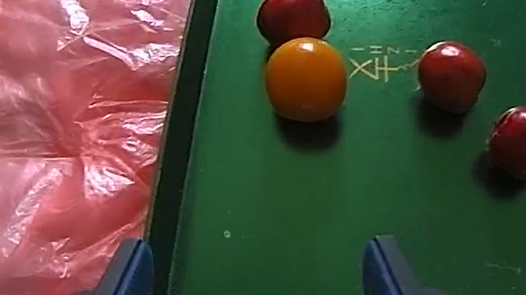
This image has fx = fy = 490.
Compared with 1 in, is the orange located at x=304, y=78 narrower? No.
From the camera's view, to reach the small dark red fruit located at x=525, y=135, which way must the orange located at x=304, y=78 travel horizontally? Right.
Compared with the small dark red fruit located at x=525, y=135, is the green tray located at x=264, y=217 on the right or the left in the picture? Left.
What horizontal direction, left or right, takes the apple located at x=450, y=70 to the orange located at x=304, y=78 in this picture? Left.
